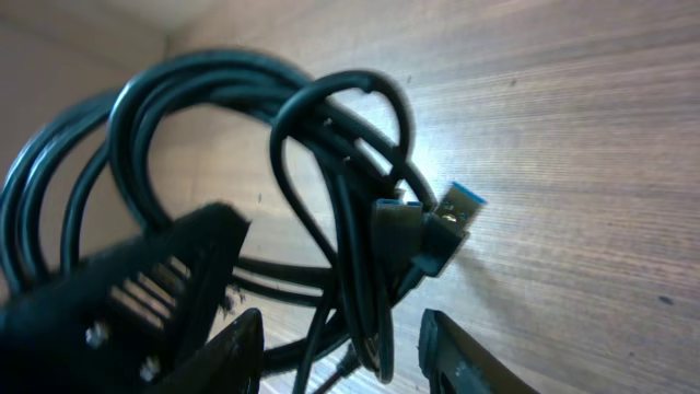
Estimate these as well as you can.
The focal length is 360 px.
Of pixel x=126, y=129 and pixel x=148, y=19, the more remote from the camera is pixel x=148, y=19.
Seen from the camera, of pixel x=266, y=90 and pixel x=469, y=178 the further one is pixel x=469, y=178.
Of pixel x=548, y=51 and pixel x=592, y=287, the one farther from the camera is pixel x=548, y=51.
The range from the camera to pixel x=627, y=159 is 24 centimetres.
